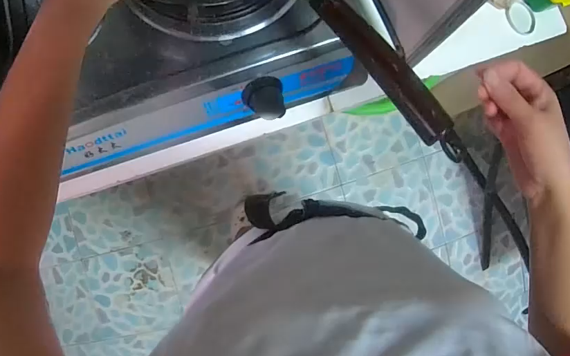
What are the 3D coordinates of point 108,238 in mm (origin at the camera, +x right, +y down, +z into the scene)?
(-568, 202, 1300)

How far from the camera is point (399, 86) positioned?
341 millimetres

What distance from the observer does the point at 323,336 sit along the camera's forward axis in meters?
0.245

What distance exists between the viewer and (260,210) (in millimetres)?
464

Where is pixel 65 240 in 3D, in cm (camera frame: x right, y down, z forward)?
(-70.8, 21.4, 126.0)

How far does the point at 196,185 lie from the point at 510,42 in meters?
0.991

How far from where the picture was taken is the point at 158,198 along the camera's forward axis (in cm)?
131.0

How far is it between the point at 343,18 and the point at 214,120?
0.755 ft

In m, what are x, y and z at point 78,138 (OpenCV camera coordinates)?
(-0.258, -0.050, 0.493)

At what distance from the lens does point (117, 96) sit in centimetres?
48.4

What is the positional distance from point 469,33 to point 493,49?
4.9 cm

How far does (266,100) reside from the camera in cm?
51.4

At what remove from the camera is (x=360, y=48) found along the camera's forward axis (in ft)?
1.142

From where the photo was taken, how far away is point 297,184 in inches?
53.08

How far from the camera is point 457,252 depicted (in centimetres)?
135.1
